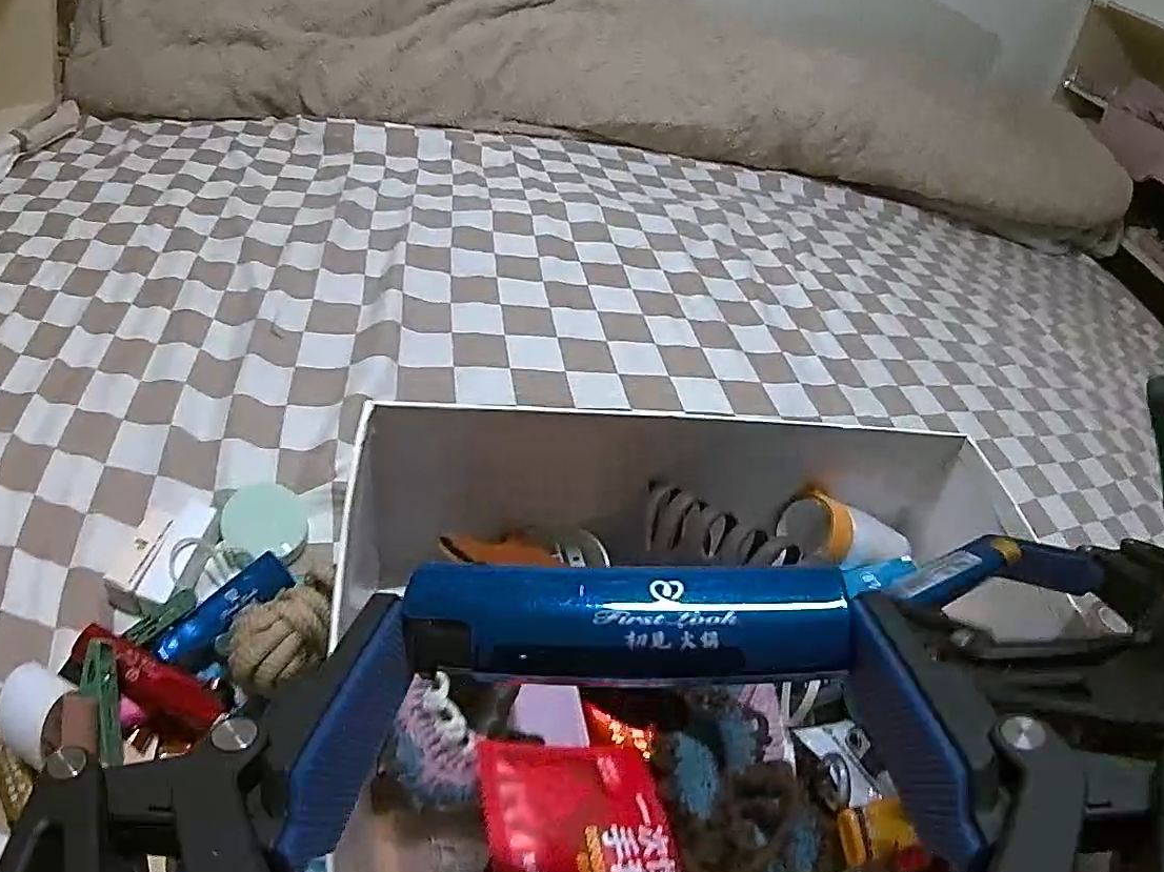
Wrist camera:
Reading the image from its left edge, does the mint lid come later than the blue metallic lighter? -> no
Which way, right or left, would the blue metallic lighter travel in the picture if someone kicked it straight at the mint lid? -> left
